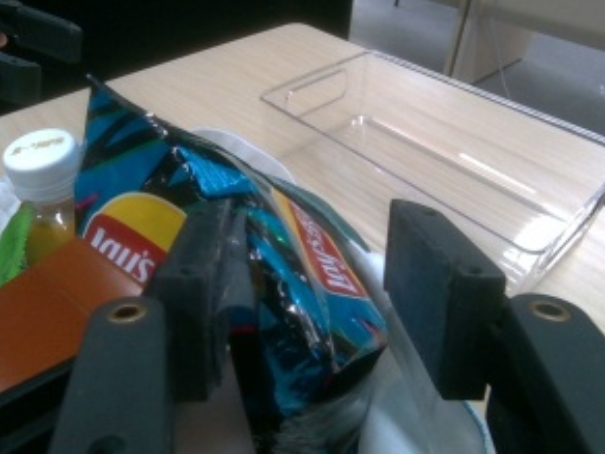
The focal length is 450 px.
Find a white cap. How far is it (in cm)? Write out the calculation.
Position in the image: (40, 158)
Edges: (33, 132), (55, 199)
Size in pixels = sqrt((55 - 33)^2 + (199 - 132)^2) = 71 px
Real size ≈ 3.1 cm
Distance from the camera = focal length * real size / size in pixels = 450 * 3.1 / 71 = 19.6 cm
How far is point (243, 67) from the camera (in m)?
0.62
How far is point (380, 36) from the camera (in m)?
2.28
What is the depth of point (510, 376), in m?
0.07
